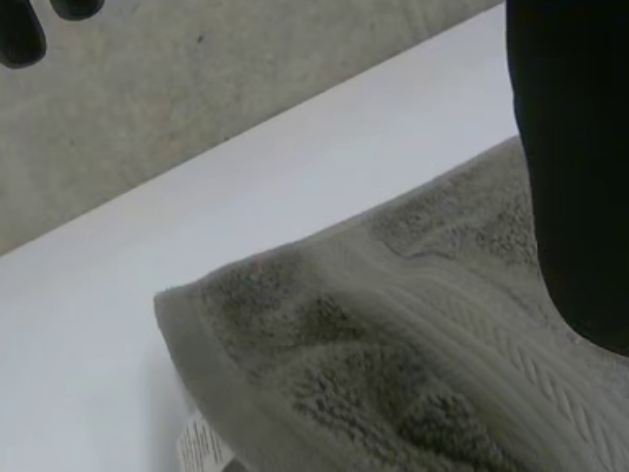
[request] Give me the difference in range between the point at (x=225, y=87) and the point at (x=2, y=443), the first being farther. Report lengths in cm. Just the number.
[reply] 30.7
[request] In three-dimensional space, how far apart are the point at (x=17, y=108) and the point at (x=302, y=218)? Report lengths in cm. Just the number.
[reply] 33.1
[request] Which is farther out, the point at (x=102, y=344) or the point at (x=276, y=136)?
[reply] point at (x=276, y=136)
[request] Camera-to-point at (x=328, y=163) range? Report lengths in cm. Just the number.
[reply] 49.3
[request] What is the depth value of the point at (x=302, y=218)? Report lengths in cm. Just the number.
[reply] 42.6
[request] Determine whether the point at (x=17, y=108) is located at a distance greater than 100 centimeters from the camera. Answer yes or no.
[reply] No.
